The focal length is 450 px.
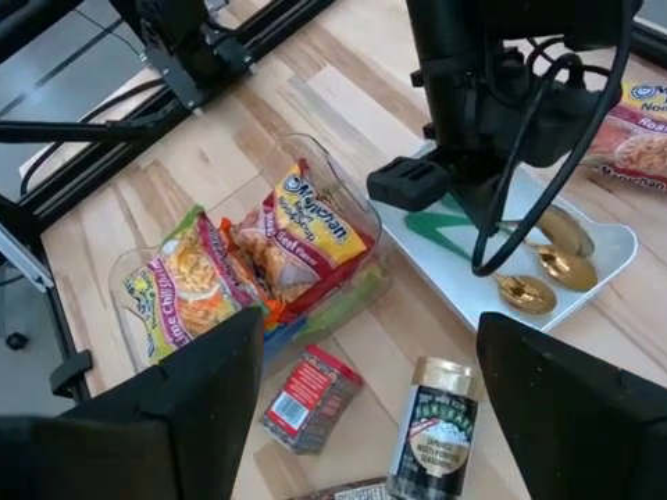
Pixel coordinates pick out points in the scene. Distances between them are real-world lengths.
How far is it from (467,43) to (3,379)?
2.031 m

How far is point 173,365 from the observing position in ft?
0.240

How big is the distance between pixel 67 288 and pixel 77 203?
14.4 centimetres

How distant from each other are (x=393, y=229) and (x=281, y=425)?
227 mm

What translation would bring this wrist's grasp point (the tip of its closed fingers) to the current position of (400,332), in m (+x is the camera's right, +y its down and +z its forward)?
(0.056, 0.062, 0.335)

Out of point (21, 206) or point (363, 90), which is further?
point (21, 206)

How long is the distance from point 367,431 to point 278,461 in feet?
0.300

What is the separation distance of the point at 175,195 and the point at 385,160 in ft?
0.970

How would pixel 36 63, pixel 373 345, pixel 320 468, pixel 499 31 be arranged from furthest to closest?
1. pixel 36 63
2. pixel 373 345
3. pixel 320 468
4. pixel 499 31

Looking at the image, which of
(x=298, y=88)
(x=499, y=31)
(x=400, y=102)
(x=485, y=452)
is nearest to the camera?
(x=499, y=31)

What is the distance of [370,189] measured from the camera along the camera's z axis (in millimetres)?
333

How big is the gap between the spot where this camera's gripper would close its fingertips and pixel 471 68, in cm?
23.8

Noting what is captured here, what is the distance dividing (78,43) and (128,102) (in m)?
2.384

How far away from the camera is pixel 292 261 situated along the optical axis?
1.363ft

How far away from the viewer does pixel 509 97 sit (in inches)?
11.58

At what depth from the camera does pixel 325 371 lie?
1.259ft

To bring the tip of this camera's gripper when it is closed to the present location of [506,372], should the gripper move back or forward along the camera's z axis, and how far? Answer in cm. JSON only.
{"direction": "back", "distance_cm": 1.9}

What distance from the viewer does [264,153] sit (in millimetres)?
608

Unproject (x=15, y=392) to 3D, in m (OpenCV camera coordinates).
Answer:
(-1.168, 0.524, 1.641)

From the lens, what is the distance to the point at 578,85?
0.928 feet

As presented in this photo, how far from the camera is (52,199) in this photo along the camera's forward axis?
27.05 inches

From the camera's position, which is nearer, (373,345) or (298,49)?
(373,345)

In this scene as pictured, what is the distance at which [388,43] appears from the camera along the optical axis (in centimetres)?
62.4

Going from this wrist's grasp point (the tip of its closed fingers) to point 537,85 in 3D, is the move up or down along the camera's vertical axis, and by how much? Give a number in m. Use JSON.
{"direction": "up", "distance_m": 0.125}

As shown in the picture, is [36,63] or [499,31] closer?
[499,31]

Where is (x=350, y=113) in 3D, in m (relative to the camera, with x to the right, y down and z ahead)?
(0.023, -0.178, 0.590)

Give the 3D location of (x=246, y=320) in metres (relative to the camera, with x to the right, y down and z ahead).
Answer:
(-0.018, 0.015, 0.096)
